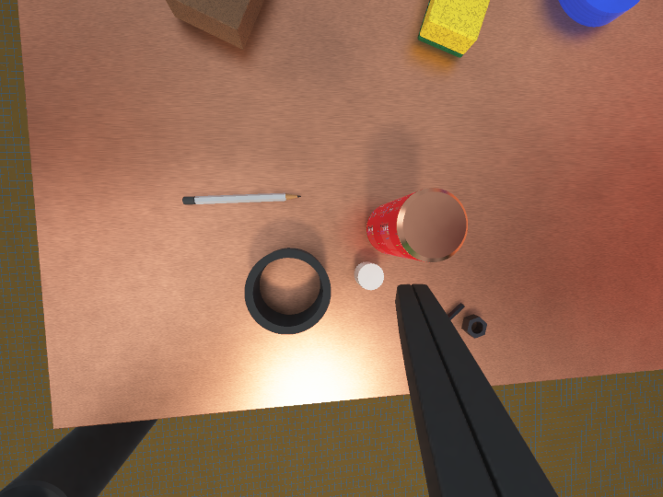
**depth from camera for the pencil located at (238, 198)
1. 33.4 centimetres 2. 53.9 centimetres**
1

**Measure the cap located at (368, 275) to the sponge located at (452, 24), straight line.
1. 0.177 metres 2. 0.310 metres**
2

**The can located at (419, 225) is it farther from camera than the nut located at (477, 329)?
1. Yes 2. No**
2

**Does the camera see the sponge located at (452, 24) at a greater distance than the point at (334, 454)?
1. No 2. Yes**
1

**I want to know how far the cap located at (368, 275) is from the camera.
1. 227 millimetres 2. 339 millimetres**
2

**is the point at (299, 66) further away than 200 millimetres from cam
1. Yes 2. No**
1

